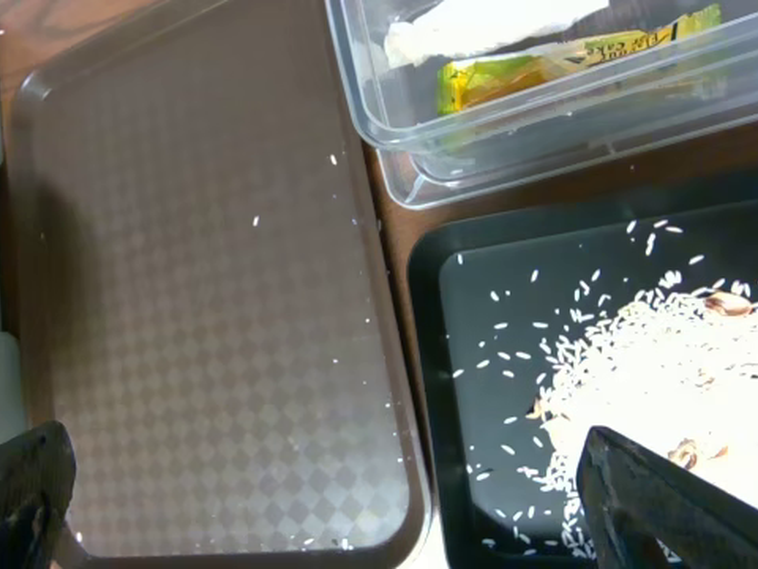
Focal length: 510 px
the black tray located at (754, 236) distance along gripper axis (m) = 0.156
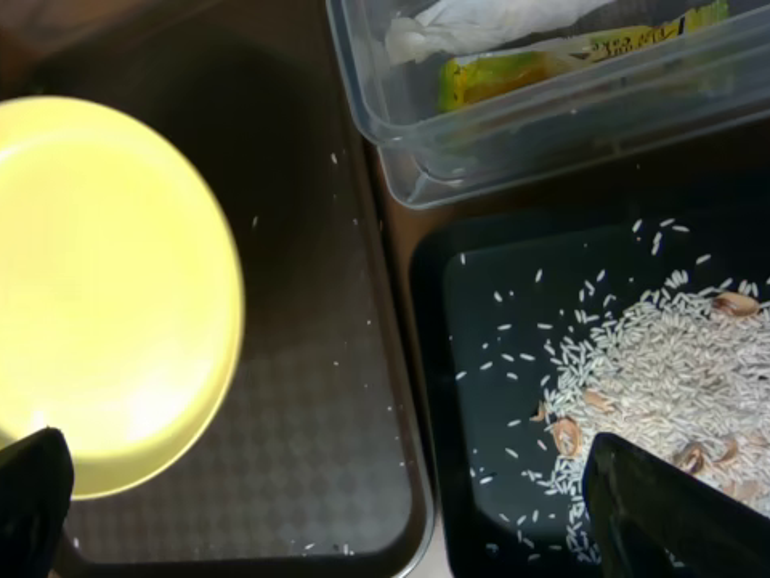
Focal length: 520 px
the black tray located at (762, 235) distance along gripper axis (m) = 0.156
